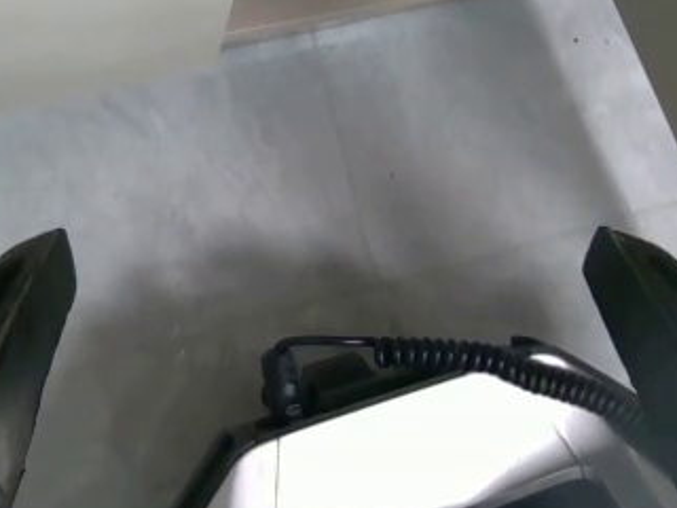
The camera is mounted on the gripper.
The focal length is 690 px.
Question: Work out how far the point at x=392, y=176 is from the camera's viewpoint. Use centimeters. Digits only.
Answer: 72.8

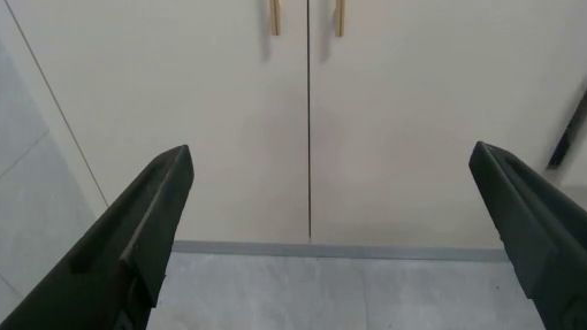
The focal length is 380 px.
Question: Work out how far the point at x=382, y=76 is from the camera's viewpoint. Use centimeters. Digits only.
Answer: 54.4

